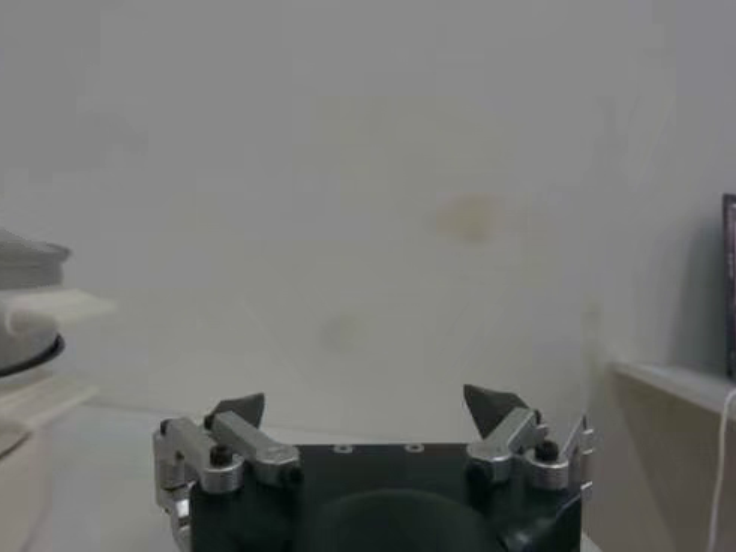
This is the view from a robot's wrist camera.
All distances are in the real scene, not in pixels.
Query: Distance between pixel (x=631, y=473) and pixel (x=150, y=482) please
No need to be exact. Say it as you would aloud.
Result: sixty-nine centimetres
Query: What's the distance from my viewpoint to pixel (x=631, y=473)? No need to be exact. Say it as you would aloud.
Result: seventy-six centimetres
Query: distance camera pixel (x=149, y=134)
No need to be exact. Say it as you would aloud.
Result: sixty-four centimetres
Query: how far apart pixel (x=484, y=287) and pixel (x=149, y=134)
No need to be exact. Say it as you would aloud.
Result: fifty centimetres
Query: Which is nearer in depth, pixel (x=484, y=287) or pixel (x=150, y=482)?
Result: pixel (x=150, y=482)
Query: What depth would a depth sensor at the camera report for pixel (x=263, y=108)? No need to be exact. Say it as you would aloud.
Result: sixty-six centimetres
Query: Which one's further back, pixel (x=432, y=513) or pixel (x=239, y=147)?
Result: pixel (x=239, y=147)
